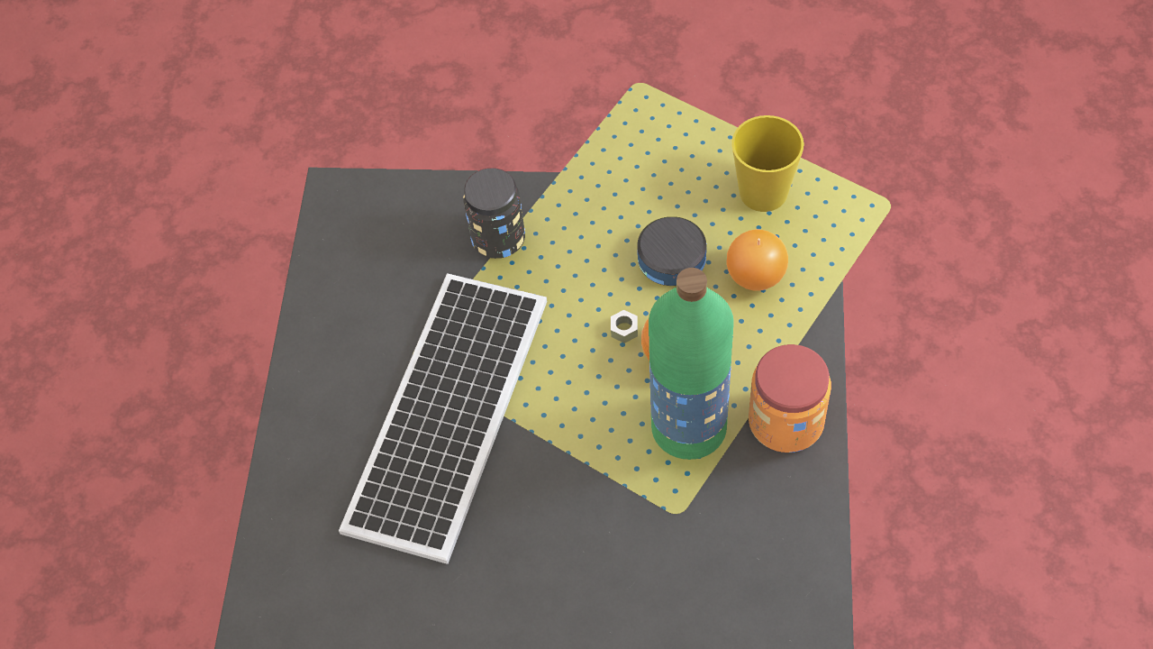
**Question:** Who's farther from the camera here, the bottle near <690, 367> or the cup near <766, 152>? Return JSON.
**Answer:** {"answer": "cup"}

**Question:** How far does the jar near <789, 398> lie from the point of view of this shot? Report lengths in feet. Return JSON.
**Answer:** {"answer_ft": 5.4}

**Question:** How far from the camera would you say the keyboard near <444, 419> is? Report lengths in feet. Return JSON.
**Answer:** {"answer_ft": 5.8}

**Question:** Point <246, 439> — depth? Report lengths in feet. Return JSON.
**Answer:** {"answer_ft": 9.1}

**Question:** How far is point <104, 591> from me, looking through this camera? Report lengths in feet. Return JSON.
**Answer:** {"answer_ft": 8.7}

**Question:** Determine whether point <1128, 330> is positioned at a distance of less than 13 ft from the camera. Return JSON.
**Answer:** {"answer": true}

